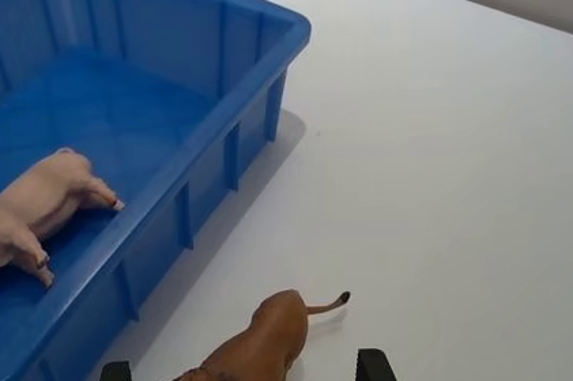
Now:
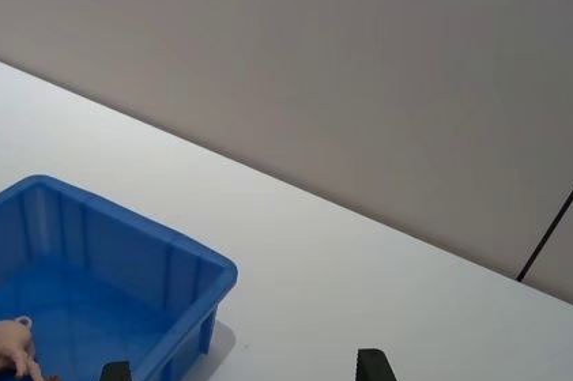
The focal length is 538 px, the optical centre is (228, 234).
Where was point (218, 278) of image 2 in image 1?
[288, 35]
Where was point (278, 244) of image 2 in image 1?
[346, 26]
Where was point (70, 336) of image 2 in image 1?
[112, 129]
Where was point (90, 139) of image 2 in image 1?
out of view
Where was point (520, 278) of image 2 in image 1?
out of view
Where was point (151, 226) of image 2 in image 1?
out of view
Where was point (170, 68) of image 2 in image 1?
out of view
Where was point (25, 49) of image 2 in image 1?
out of view
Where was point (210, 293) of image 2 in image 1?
[280, 50]
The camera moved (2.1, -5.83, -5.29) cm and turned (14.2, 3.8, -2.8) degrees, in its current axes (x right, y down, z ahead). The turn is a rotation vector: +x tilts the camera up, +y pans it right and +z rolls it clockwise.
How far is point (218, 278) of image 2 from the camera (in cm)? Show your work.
In image 1: (288, 35)
Lens distortion: small
Corrected for the turn = (288, 35) rotated by (-14.2, -3.8, 2.8) degrees = (255, 179)
Shift in y = 179 - 278 = -99 px
Pixels from centre = 179 - 234 = -55 px
Depth = (focal length * move down - pixels from centre * move ahead) / shift = (538 * (-5.83) - (-55) * (-5.29)) / (-99) = (-3136.54 - 290.95) / (-99) = -3427.49 / (-99) = 34.6 cm
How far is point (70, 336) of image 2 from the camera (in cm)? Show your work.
In image 1: (112, 129)
Lens distortion: small
Corrected for the turn = (112, 129) rotated by (-14.2, -3.8, 2.8) degrees = (78, 257)
Shift in y = 257 - 336 = -79 px
Pixels from centre = 257 - 234 = 23 px
Depth = (focal length * move down - pixels from centre * move ahead) / shift = (538 * (-5.83) - 23 * (-5.29)) / (-79) = (-3136.54 - (-121.67)) / (-79) = -3014.87 / (-79) = 38.2 cm
